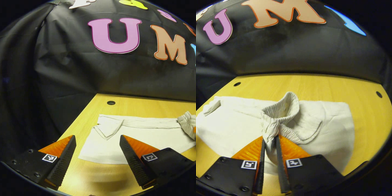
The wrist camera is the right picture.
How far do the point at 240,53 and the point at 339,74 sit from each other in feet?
2.21

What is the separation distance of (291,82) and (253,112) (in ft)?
0.93

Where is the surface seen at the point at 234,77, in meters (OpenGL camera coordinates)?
(-0.509, 0.217, -0.619)

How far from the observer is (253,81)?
21.13 inches

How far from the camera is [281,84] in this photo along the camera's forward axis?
46.9cm

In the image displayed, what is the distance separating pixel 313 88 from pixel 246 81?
1.535 ft

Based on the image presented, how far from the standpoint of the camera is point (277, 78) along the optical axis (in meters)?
0.54

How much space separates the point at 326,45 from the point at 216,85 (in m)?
0.97

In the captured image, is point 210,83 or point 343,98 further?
point 210,83

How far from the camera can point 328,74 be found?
53.5 cm

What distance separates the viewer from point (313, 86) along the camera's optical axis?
435 millimetres

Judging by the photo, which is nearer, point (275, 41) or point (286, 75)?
point (275, 41)

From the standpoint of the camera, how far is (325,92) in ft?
1.26

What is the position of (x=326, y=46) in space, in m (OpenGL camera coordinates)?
(0.197, 0.292, -0.363)

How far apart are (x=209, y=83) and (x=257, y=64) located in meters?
0.58

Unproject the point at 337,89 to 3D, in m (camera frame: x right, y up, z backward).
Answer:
(0.225, 0.047, -0.402)

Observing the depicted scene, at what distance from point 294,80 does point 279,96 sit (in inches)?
6.79

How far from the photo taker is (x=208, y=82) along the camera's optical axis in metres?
0.53

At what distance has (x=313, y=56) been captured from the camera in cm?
42.1

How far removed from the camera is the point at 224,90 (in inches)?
19.18

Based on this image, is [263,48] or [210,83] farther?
[210,83]
